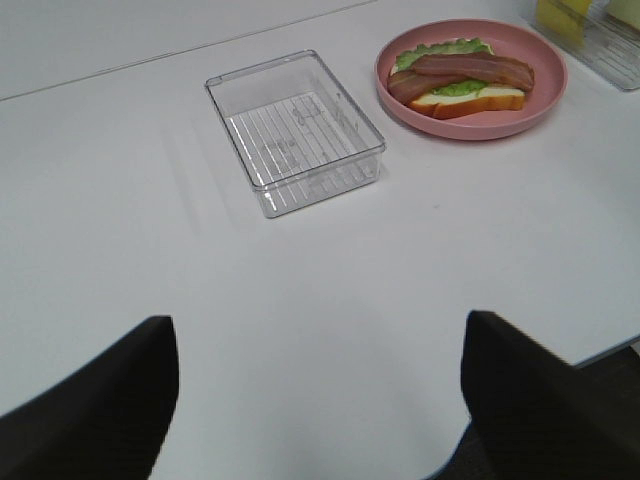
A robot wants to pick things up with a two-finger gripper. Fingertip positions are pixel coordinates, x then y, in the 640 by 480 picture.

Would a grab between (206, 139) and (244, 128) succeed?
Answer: Yes

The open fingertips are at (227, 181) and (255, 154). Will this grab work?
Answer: Yes

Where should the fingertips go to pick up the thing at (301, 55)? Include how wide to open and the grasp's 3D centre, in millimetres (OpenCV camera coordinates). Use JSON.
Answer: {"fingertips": [[219, 170], [259, 158]], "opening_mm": 43, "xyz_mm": [-81, -56, 510]}

